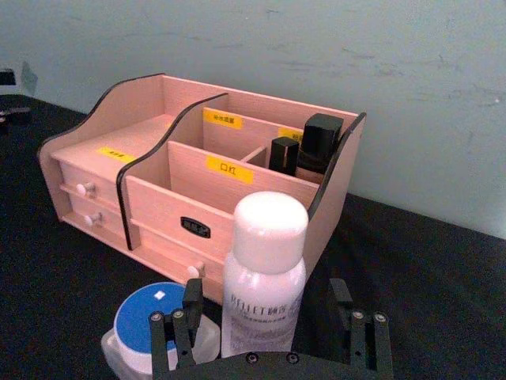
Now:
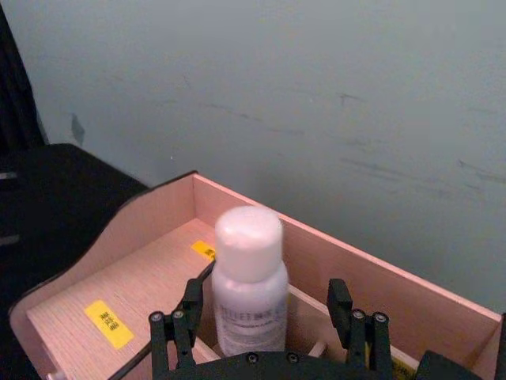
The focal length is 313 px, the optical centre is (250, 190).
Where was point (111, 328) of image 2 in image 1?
[119, 156]
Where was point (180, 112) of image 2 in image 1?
[140, 43]
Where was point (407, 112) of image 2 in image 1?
[310, 18]
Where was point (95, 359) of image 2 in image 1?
[113, 167]
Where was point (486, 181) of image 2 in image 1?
[358, 60]
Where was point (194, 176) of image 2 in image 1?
[163, 76]
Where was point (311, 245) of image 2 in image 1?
[253, 104]
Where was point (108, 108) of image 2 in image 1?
[66, 49]
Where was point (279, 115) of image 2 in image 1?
[224, 34]
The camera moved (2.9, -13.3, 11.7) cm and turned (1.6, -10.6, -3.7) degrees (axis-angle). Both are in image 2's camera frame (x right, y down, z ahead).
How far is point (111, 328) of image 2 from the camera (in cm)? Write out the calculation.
Same point in image 1: (119, 156)
Lens distortion: small
With the camera's turn undone = (119, 156) rotated by (-1.6, 10.6, 3.7) degrees = (185, 160)
Disparity in y = 160 − 328 = -168 px
Pixels from centre = 160 − 190 = -30 px
Depth = (focal length × move down − pixels from centre × move ahead) / disparity = (313 × (-13.3) − (-30) × 11.7) / (-168) = (-4162.9 − (-351)) / (-168) = -3811.9 / (-168) = 22.7 cm
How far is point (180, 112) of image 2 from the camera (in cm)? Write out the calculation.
Same point in image 1: (140, 43)
Lens distortion: small
With the camera's turn undone = (140, 43) rotated by (-1.6, 10.6, 3.7) degrees = (211, 55)
Disparity in y = 55 − 112 = -57 px
Pixels from centre = 55 − 190 = -135 px
Depth = (focal length × move down − pixels from centre × move ahead) / disparity = (313 × (-13.3) − (-135) × 11.7) / (-57) = (-4162.9 − (-1579.5)) / (-57) = -2583.4 / (-57) = 45.3 cm
